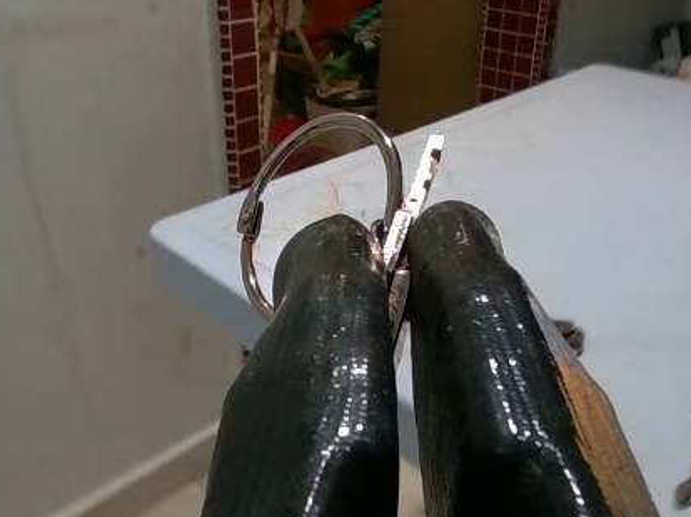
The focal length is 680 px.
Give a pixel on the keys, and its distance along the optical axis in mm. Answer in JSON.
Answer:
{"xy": [404, 227], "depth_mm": 105}

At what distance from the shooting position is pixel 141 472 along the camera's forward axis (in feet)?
3.88

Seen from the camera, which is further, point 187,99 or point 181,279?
point 187,99

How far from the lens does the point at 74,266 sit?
95.5cm

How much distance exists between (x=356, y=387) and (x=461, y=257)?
0.03m

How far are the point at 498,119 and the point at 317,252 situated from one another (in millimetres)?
781

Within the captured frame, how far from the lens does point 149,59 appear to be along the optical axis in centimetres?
91.8

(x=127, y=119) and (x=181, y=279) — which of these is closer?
(x=181, y=279)

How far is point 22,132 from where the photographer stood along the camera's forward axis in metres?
0.84

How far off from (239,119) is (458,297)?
3.269ft

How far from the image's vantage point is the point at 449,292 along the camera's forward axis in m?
0.08

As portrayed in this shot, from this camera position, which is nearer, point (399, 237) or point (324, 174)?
point (399, 237)

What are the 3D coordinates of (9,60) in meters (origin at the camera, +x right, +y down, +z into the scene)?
(-0.413, -0.242, 0.806)

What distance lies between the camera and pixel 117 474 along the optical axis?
115.5cm

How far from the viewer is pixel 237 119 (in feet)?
3.38

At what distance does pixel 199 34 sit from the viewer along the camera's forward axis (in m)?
0.95

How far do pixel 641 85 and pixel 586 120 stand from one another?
18.6 centimetres

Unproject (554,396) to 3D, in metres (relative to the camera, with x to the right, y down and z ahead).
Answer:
(0.019, 0.013, 0.065)
